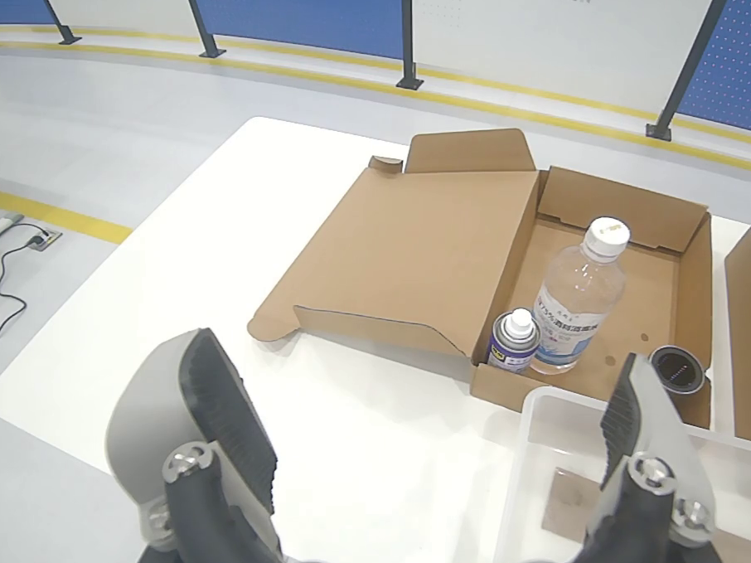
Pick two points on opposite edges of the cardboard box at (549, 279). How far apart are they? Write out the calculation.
Actual span ≈ 48.2 cm
Edge pixels: (328, 218), (710, 323)
Span in the image = √((710 − 328)² + (323 − 218)²) = 396 px
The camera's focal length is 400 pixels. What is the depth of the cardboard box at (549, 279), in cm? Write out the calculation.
Depth = focal length × actual span / span in the image = 400 × 48.2 / 396 = 48.7 cm
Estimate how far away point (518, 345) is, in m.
0.343
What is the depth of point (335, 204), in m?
0.583
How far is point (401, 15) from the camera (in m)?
2.138
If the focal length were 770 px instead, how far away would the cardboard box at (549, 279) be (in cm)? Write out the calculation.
Depth = focal length × actual span / span in the image = 770 × 48.2 / 396 = 93.7 cm
